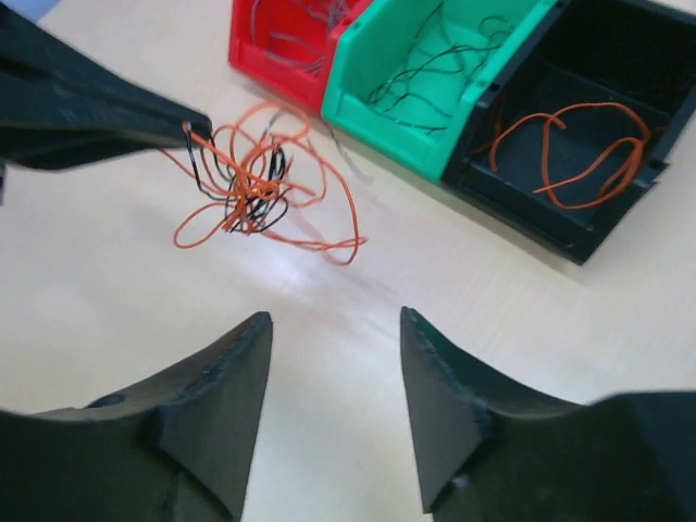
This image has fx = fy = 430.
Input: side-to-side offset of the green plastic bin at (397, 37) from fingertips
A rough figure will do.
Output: right 0.05 m
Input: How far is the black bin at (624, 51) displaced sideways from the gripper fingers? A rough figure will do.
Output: right 0.22 m
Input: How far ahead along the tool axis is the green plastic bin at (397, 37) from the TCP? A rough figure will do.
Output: approx. 0.31 m
